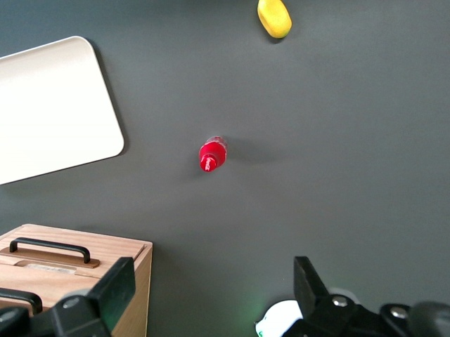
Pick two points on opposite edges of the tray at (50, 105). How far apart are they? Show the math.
Physical size ≈ 26.6 cm
Edge pixels: (33, 48), (64, 168)
Size in the image = √((64 − 33)² + (168 − 48)²) = 124 px
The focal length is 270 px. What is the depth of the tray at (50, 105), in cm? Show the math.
Depth = focal length × physical size ÷ size in the image = 270 × 26.6 ÷ 124 = 57.9 cm
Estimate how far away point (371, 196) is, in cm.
63.0
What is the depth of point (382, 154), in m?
0.607
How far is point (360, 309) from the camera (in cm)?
9.7
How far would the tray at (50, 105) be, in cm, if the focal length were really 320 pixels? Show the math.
Depth = focal length × physical size ÷ size in the image = 320 × 26.6 ÷ 124 = 68.6 cm
